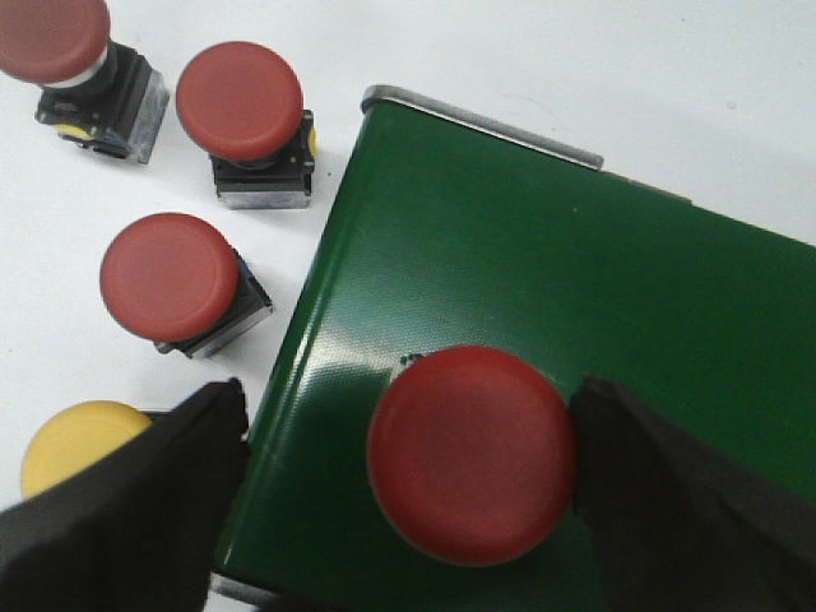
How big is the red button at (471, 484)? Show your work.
Actual span ~ 3.9 cm
Edge pixels: (471, 347), (471, 565)
Span in pixels = 565 - 347 = 218 px
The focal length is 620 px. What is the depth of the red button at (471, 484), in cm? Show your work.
Distance = focal length * actual span / span in pixels = 620 * 3.9 / 218 = 11.1 cm
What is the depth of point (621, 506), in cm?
9.9
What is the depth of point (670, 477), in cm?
8.6
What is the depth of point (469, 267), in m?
0.196
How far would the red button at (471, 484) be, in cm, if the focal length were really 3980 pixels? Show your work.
Distance = focal length * actual span / span in pixels = 3980 * 3.9 / 218 = 71.2 cm
